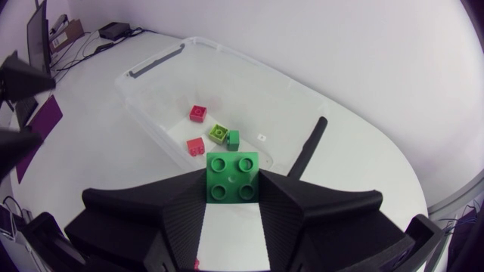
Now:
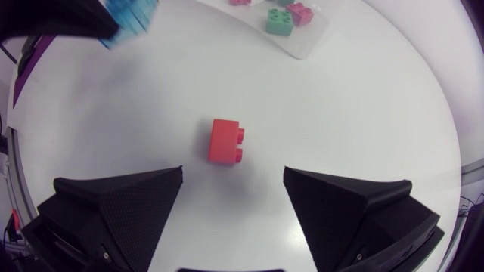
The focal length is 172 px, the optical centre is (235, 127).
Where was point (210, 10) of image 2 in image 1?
[175, 162]
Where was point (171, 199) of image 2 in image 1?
on the gripper
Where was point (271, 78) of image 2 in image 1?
[215, 227]
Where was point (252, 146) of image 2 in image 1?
[206, 264]
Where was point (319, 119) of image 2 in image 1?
[245, 248]
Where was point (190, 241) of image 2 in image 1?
out of view
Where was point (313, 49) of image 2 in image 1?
hidden
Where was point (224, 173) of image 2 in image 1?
out of view
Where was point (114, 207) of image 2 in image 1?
on the gripper
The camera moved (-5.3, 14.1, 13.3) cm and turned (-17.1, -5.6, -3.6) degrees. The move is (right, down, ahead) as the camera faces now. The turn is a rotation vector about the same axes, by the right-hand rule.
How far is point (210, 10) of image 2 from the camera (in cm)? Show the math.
Same point in image 1: (175, 162)
Lens distortion: too large to triangulate
Estimated depth ~ 21.6 cm
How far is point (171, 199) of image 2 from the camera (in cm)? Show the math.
Same point in image 1: it moves with the camera, so can't triangulate
Estimated depth ~ 8.7 cm
